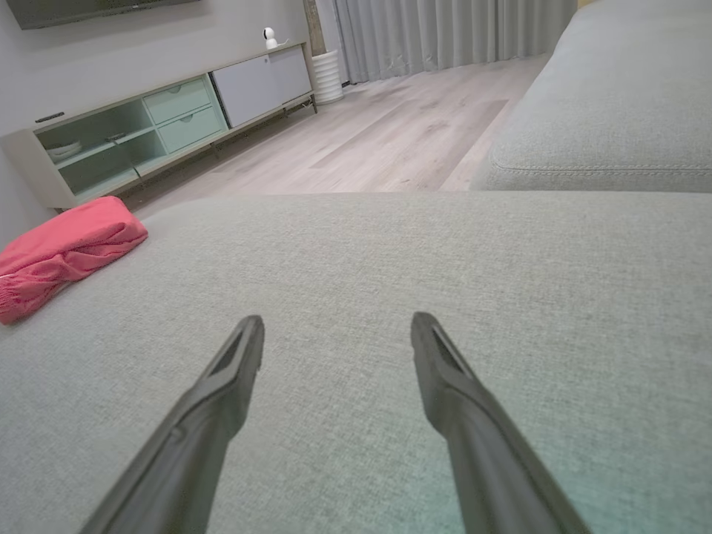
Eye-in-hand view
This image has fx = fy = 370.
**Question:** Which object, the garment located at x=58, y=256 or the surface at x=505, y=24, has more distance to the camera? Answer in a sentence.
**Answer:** Seen from the camera, of the garment located at x=58, y=256 and the surface at x=505, y=24 the further one is the surface at x=505, y=24.

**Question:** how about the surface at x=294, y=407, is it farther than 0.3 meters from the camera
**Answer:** no

